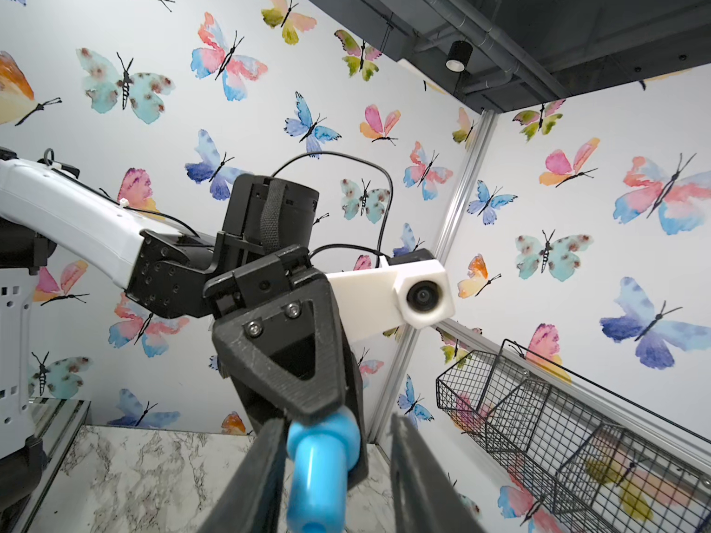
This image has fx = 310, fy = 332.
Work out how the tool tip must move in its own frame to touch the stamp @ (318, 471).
left by 0.1 inches, down by 0.0 inches and back by 0.4 inches
